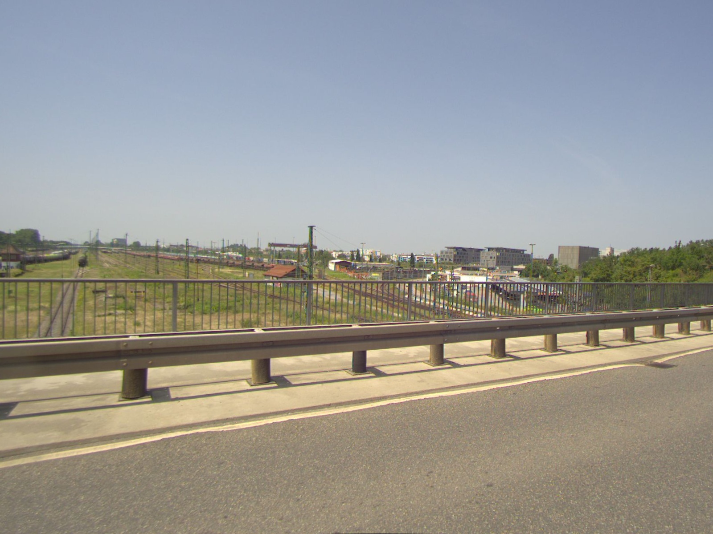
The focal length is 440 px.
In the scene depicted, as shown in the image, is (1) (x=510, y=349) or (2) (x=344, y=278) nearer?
(1) (x=510, y=349)

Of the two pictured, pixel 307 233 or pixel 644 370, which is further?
pixel 307 233

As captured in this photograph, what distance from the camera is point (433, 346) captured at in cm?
644

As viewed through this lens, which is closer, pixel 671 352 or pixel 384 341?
pixel 384 341

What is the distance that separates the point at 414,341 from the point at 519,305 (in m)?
6.44

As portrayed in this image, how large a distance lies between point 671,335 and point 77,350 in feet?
156

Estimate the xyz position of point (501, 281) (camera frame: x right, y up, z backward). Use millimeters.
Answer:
(3720, -355, -10956)

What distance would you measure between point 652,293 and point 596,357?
10.4 m

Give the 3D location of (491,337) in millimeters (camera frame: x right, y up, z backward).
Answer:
(2269, -1135, -7205)

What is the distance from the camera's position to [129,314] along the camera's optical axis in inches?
2532

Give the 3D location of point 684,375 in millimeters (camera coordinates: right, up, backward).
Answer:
(5008, -1599, -6405)

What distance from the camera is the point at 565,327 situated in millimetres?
7642

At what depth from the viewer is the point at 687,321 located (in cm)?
1199

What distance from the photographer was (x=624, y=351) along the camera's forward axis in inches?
308

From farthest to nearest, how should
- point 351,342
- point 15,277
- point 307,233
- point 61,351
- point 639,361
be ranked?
point 307,233
point 61,351
point 639,361
point 15,277
point 351,342

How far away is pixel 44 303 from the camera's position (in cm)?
7455

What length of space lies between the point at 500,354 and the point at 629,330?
13.1 ft

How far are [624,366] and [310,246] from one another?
62.3 meters

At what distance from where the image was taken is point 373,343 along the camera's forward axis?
566 cm

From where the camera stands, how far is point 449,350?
7218mm

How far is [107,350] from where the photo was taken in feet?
137

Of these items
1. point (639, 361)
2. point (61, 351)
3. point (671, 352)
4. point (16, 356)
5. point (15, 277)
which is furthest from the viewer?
point (61, 351)

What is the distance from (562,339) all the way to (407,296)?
3281mm
